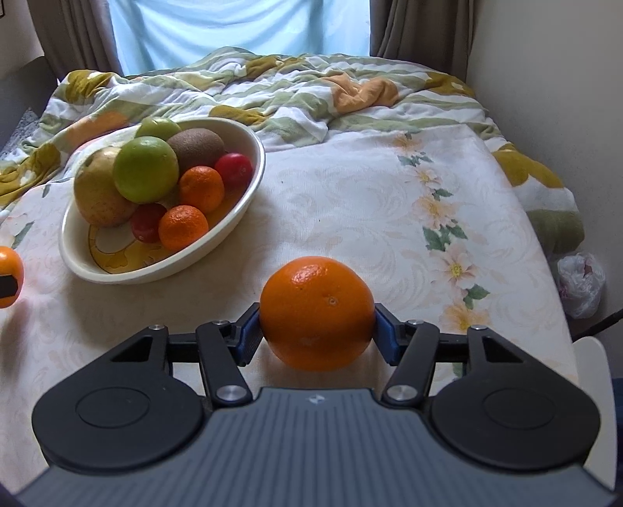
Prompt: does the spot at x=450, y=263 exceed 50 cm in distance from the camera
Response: No.

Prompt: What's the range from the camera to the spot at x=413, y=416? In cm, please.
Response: Around 4.8 cm.

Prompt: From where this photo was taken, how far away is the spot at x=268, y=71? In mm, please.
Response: That's 894 mm.

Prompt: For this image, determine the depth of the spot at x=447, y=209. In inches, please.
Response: Estimated at 8.8 in.

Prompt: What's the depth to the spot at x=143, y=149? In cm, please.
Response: Close to 17.2 cm.

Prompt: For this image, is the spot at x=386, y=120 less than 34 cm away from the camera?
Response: No.

